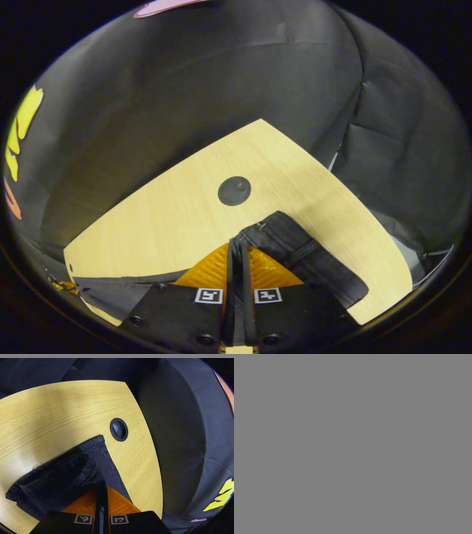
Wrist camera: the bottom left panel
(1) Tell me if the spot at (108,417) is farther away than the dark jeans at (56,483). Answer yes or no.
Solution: yes
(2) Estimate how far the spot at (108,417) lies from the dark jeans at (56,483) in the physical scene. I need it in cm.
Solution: Roughly 17.5cm.
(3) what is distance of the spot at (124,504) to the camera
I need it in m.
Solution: About 0.092m from the camera.
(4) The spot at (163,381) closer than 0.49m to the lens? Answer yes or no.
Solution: yes
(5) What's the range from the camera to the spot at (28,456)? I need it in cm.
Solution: Around 9.0cm.
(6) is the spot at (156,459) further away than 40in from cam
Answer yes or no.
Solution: no
